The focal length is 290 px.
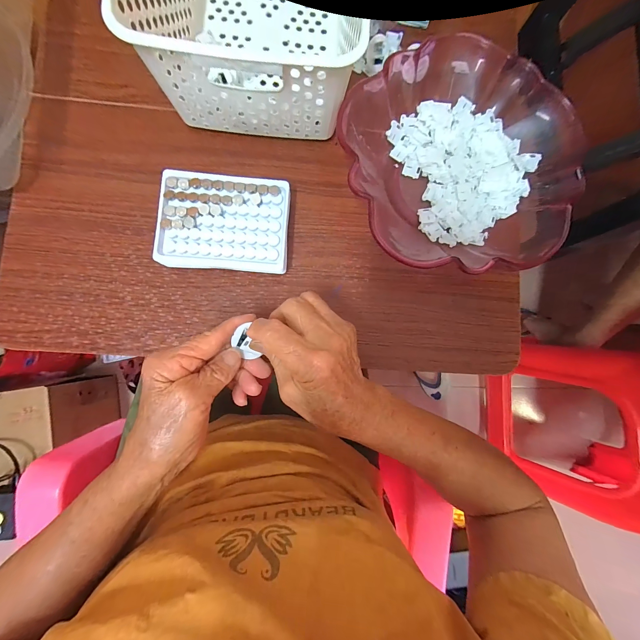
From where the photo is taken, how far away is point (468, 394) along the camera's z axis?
872 mm

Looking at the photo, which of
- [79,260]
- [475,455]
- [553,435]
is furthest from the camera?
[553,435]

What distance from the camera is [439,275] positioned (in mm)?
328

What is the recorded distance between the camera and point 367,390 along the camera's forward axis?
0.228m

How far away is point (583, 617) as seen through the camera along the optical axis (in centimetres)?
18.1

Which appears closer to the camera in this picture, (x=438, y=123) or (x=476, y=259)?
(x=476, y=259)

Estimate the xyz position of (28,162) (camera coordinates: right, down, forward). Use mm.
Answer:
(-317, -171, 311)

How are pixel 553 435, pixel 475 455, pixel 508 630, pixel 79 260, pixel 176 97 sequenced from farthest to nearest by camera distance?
pixel 553 435 > pixel 79 260 > pixel 176 97 > pixel 475 455 > pixel 508 630

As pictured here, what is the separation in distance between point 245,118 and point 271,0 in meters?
0.192

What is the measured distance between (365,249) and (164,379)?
0.244m

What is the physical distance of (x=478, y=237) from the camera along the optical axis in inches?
12.74

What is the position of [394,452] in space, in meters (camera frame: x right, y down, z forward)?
(0.059, 0.105, 0.228)

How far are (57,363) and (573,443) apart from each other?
1.491m

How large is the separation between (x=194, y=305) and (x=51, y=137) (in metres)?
0.249

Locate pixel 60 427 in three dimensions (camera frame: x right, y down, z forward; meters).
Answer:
(-0.532, 0.221, 0.586)

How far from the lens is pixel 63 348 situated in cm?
30.3

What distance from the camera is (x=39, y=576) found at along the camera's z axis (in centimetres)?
20.8

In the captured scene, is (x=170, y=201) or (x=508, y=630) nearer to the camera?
(x=508, y=630)

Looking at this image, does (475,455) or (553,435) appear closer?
(475,455)

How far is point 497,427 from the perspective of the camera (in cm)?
74.1

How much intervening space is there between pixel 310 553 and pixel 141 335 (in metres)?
0.261

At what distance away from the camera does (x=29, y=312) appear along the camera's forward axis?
0.304 metres

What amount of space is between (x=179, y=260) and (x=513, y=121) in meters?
0.402
